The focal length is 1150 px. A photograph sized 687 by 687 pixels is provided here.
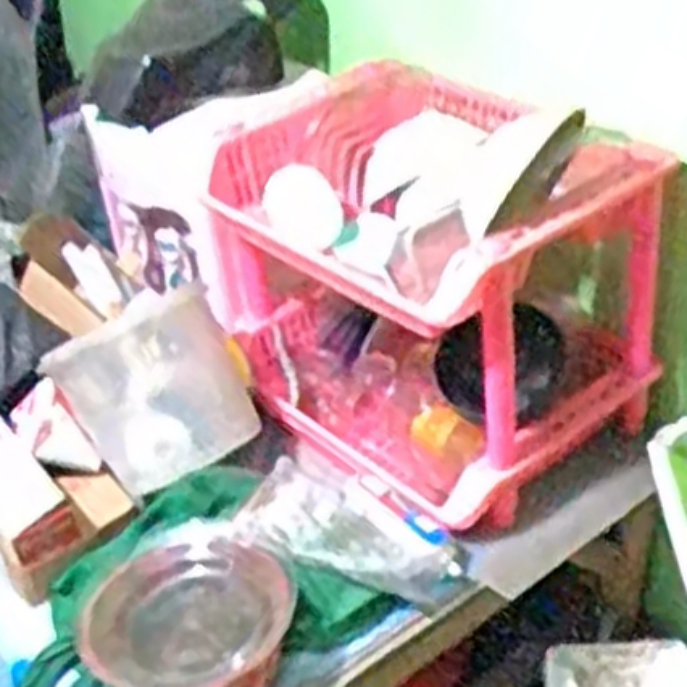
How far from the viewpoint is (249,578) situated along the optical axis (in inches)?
45.36

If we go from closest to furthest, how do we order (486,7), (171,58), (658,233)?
1. (658,233)
2. (171,58)
3. (486,7)

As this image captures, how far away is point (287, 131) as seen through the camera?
133.8 centimetres

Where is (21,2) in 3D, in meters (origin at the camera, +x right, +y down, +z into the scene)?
(-0.521, -0.552, 1.878)

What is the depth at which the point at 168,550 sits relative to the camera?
1.140 m

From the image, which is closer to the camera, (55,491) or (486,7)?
(55,491)

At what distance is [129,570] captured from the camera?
3.730 ft

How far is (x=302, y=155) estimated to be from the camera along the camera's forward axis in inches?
52.76

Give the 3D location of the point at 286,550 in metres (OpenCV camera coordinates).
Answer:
(-0.057, 0.208, 1.146)

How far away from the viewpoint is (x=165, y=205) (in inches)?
57.17

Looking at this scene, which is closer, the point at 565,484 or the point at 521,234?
the point at 521,234

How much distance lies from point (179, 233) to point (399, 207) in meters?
0.319

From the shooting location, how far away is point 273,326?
1.454 m

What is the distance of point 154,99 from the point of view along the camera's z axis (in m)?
1.372

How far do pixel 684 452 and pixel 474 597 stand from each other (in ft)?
0.946

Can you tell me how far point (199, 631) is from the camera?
1157mm

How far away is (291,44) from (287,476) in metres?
0.538

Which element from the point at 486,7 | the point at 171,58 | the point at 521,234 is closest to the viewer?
the point at 521,234

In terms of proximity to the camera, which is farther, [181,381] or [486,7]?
[486,7]

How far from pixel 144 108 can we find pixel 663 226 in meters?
0.616

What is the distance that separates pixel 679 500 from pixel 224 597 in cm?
51.2

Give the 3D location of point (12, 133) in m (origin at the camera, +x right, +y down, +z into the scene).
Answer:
(-0.556, -0.353, 1.937)

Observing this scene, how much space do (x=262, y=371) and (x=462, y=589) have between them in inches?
16.57
